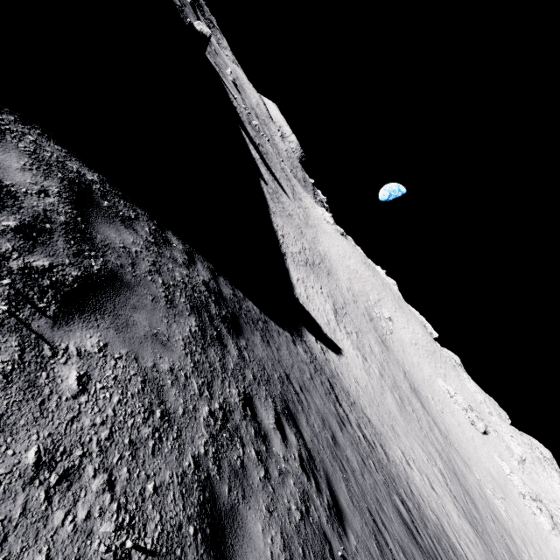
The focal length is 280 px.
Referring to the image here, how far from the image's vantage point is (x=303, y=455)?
550 cm

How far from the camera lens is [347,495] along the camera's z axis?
21.6 feet

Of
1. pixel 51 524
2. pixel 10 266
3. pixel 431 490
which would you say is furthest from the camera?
pixel 431 490

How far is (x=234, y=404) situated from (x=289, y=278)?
93.5 feet

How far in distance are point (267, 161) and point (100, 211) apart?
233 ft

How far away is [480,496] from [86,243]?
55.6 meters

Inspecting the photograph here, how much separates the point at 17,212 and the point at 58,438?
2086mm

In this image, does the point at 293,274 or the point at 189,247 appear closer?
the point at 189,247

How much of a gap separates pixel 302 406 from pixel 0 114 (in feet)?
27.2

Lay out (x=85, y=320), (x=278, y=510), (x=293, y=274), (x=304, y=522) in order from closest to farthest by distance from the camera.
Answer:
1. (x=85, y=320)
2. (x=278, y=510)
3. (x=304, y=522)
4. (x=293, y=274)

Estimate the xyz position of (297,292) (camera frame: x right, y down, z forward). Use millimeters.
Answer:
(1946, 1447, 31938)

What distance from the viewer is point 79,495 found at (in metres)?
1.75

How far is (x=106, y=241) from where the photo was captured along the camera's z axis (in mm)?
3645

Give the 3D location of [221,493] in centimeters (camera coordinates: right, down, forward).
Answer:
(-59, 217, 284)

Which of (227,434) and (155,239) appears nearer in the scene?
(227,434)

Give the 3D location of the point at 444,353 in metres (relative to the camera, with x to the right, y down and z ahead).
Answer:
(44.64, 20.12, 76.19)

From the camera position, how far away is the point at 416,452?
2612 cm

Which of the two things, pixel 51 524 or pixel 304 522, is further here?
pixel 304 522

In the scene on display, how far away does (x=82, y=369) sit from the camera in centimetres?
226

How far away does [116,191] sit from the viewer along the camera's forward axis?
16.2 ft

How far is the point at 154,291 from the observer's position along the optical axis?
4.04 m

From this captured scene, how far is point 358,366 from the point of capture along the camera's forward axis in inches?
1292

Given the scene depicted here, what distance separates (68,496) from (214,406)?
209 cm
